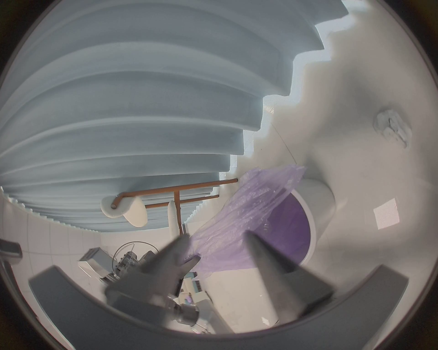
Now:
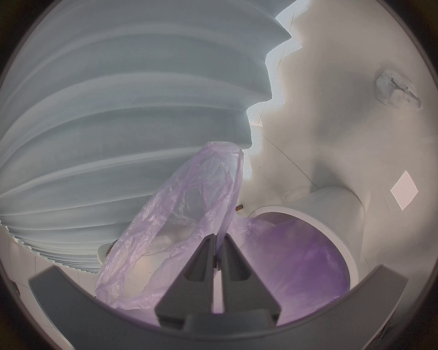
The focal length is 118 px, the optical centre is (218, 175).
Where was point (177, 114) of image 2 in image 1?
[204, 87]
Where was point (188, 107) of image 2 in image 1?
[214, 82]
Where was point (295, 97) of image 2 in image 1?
[308, 100]
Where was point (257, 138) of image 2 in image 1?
[266, 124]
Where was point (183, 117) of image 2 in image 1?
[208, 91]
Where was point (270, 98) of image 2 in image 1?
[288, 94]
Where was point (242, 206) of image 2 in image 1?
[237, 179]
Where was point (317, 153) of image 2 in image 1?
[311, 151]
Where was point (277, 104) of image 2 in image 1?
[292, 101]
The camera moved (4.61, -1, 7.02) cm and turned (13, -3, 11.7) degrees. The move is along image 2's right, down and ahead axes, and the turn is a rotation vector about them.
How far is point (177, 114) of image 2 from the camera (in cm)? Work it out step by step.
Same point in image 1: (204, 87)
Lens distortion: too large to triangulate
Depth ≈ 32.9 cm
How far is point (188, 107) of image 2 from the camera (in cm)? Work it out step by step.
Same point in image 1: (214, 82)
Lens distortion: too large to triangulate
Depth ≈ 34.1 cm
